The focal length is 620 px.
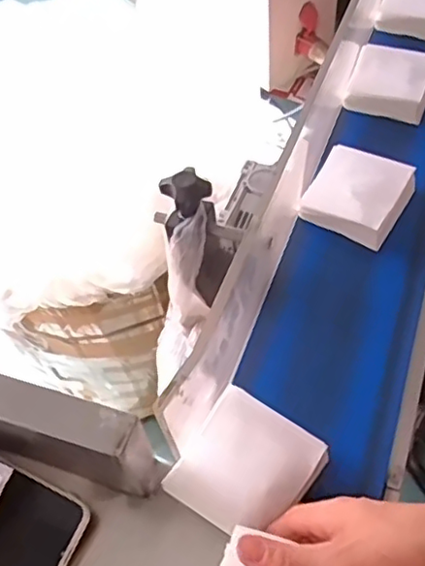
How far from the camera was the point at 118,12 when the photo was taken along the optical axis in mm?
1168

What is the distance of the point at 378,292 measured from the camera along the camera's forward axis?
2.008 ft

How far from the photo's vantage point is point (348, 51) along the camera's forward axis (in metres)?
0.776

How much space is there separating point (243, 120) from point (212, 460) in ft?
5.801

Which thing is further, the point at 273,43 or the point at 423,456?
the point at 273,43

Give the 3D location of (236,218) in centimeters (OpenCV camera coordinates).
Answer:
(3.1, -8.3, 79.2)

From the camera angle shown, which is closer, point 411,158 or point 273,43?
point 411,158

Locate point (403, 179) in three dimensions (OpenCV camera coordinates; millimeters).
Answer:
(199, -108, 638)

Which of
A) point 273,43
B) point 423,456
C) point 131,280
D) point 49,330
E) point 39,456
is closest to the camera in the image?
point 39,456

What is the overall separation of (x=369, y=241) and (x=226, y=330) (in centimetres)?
20.1

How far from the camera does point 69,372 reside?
1.235 meters

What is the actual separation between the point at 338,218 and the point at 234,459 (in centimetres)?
26.4

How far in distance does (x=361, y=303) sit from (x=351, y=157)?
16.3cm

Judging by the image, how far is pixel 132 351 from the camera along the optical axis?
109.0 centimetres

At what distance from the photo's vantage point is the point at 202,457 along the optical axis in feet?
1.592

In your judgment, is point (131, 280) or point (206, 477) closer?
point (206, 477)

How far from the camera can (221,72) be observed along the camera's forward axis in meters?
1.978

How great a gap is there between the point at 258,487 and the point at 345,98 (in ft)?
1.570

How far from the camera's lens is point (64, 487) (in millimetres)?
521

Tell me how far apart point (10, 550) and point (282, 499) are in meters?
0.208

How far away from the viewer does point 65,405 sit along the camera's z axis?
1.483 ft

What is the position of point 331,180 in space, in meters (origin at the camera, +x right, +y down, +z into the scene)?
(0.124, -0.107, 0.642)

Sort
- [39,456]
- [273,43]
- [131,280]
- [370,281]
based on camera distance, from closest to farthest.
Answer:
[39,456], [370,281], [131,280], [273,43]
